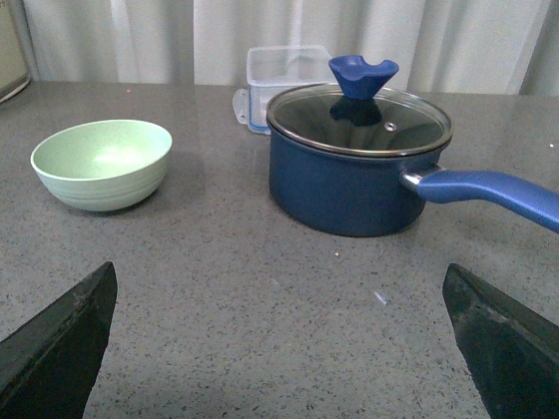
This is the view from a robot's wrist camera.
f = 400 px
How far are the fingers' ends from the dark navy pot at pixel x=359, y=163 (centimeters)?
22.4 cm, roughly.
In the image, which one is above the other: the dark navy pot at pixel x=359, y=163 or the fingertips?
The dark navy pot at pixel x=359, y=163 appears above the fingertips in the image.
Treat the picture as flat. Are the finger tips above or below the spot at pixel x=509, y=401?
The finger tips appear above the spot at pixel x=509, y=401 in the picture.
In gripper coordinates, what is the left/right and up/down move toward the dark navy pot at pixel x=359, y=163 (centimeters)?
You'd move 8.3 cm to the right and 6.9 cm down.
